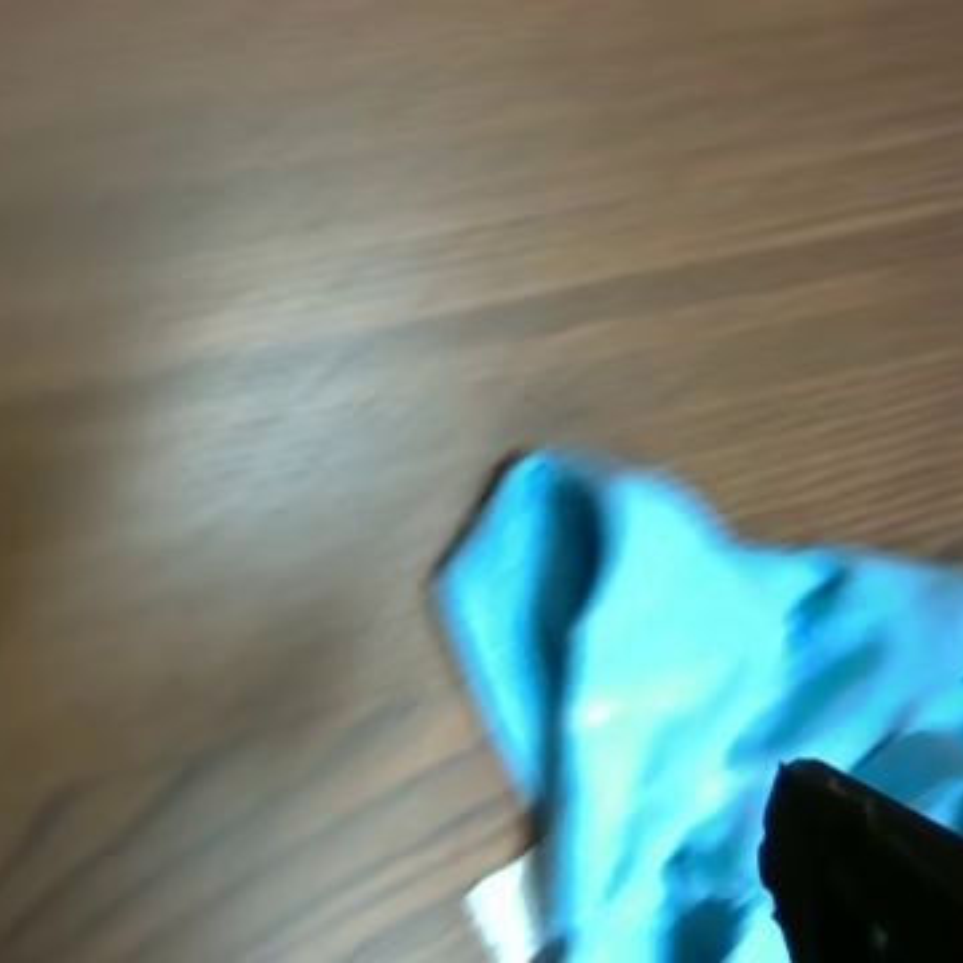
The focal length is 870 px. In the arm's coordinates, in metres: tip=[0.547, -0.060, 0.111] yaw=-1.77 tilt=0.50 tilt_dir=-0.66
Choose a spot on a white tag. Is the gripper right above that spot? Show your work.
White tag: pixel (504, 908)
Where the gripper would land: (236, 619)
Error right in the image: about 0.071 m
Error up in the image: about -0.078 m
Image right, in the arm's axes = (cos(yaw), sin(yaw)) = (cos(-1.77), sin(-1.77)) = (-0.198, -0.980)
Image up, in the arm's axes = (-sin(yaw), cos(yaw)) = (0.980, -0.198)
Move = error right * image right + error up * image up = 0.071 * (-0.198, -0.980) + (-0.078) * (0.980, -0.198) = (-0.090, -0.054) m
Goal = tip + move = (0.547, -0.060) + (-0.090, -0.054) = (0.457, -0.114) m
Distance to move = sqrt((-0.090)^2 + (-0.054)^2) = 0.105 m
Lined up (within 0.02 m)? 0.105 >= 0.02, so no
